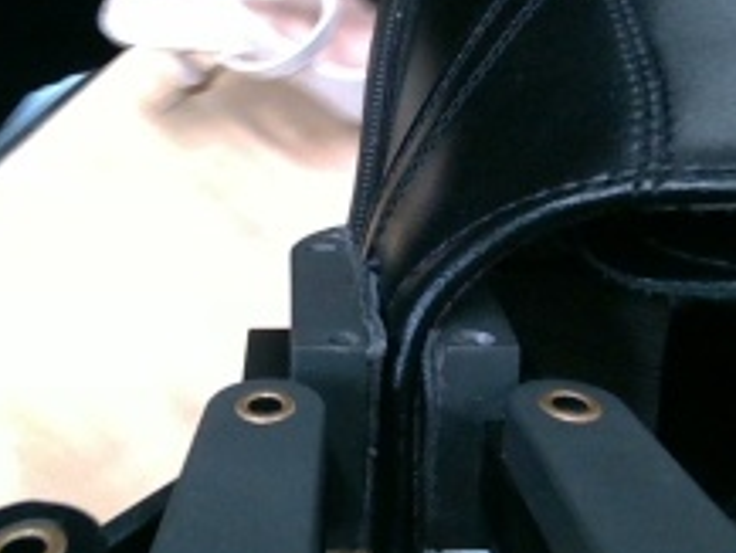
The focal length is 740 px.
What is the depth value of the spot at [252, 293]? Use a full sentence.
The spot at [252, 293] is at a depth of 0.364 m.

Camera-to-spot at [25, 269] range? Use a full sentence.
Measured from the camera, the spot at [25, 269] is 0.408 m away.

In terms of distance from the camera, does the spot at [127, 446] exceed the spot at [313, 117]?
No

